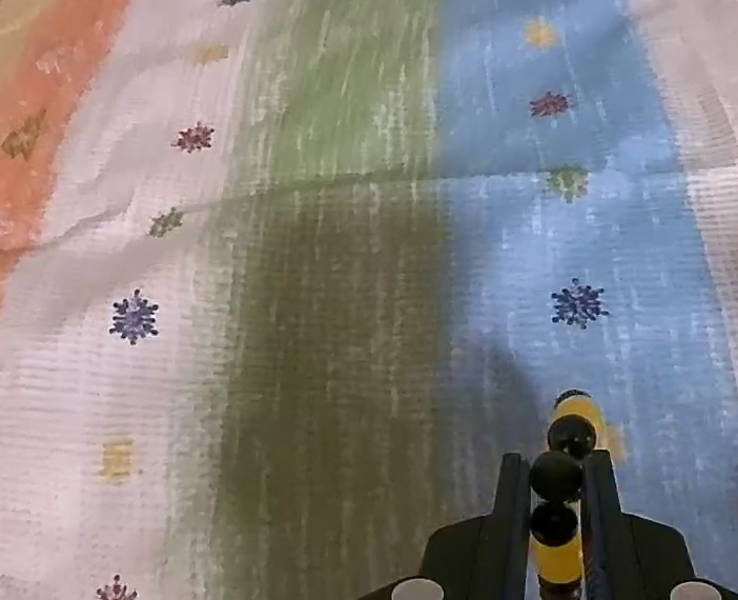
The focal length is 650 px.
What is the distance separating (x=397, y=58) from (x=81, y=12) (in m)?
0.265

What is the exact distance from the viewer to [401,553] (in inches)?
8.24

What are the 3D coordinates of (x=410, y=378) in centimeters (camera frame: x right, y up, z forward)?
(1.5, -2.9, 24.4)

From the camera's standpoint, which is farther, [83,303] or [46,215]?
[46,215]

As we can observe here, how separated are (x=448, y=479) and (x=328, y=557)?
0.168 feet

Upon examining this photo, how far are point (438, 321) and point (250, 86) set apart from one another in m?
0.178

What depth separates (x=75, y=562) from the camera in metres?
0.222

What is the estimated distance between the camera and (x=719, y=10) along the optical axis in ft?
1.072

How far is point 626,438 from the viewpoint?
0.714 ft

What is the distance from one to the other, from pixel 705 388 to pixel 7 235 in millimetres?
350

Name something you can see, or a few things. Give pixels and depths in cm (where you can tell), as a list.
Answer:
- striped cloth (333, 151): 30.6 cm
- yellow-and-black bead bracelet (559, 551)

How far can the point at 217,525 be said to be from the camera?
0.730 ft

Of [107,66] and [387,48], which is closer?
[387,48]

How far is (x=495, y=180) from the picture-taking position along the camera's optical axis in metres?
0.280

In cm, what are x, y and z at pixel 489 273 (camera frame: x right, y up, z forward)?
(4.9, 1.1, 25.9)

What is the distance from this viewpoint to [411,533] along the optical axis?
0.212m

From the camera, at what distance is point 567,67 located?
314 mm

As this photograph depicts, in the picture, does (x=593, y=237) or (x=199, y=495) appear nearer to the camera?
(x=199, y=495)
